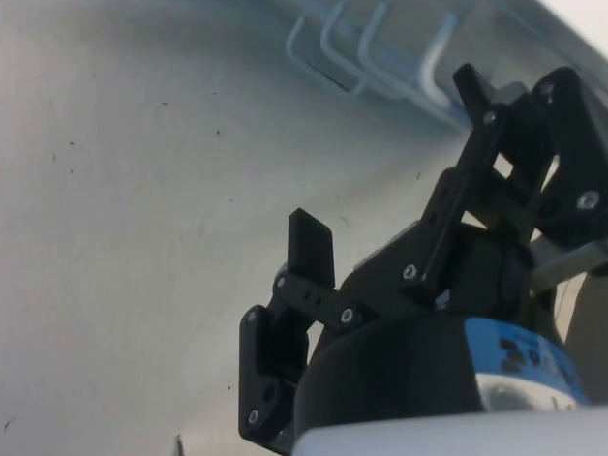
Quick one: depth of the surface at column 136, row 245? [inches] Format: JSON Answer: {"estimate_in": 19.8}
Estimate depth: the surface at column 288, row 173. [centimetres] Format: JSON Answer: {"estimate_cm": 51.3}
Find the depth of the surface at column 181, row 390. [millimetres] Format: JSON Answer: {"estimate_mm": 561}
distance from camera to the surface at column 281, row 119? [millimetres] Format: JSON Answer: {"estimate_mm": 495}
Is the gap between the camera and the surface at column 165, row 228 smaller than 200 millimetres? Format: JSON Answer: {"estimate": false}
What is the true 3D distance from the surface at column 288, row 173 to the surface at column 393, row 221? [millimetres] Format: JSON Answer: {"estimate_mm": 113}
